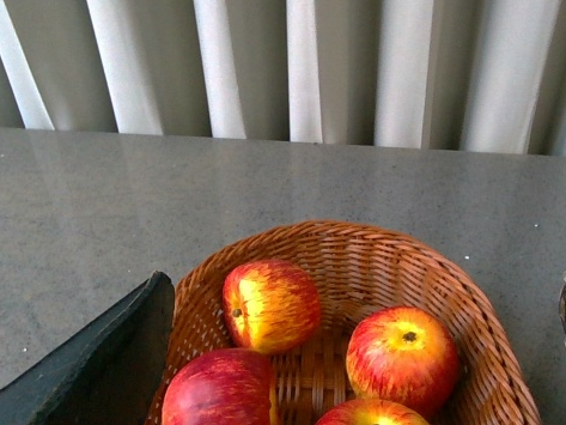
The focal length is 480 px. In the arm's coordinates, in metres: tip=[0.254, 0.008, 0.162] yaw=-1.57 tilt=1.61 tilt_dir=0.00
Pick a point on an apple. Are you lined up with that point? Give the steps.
Apple: pixel (221, 423)
Going straight down, the gripper lands: below the image
Gap right in the image ≈ -0.053 m
Gap up in the image ≈ 0.075 m
Image right, in the arm's axes = (cos(yaw), sin(yaw)) = (cos(-1.57), sin(-1.57)) = (0.001, -1.000)
Image up, in the arm's axes = (-sin(yaw), cos(yaw)) = (1.000, 0.001)
Move = gap right × image right + gap up × image up = -0.053 × (0.001, -1.000) + 0.075 × (1.000, 0.001) = (0.075, 0.053) m
Goal = tip + move = (0.254, 0.008) + (0.075, 0.053) = (0.329, 0.061) m
Distance to move = √(0.075² + 0.053²) = 0.092 m
Lined up (within 0.02 m)? 0.092 ≥ 0.02, so no
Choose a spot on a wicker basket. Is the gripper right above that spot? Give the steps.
Wicker basket: pixel (365, 267)
Going straight down, the gripper lands: below the image
Gap right in the image ≈ 0.036 m
Gap up in the image ≈ 0.242 m
Image right, in the arm's axes = (cos(yaw), sin(yaw)) = (cos(-1.57), sin(-1.57)) = (0.001, -1.000)
Image up, in the arm's axes = (-sin(yaw), cos(yaw)) = (1.000, 0.001)
Move = gap right × image right + gap up × image up = 0.036 × (0.001, -1.000) + 0.242 × (1.000, 0.001) = (0.242, -0.036) m
Goal = tip + move = (0.254, 0.008) + (0.242, -0.036) = (0.496, -0.028) m
Distance to move = √(0.242² + (-0.036)²) = 0.245 m
Lined up (within 0.02 m)? 0.245 ≥ 0.02, so no
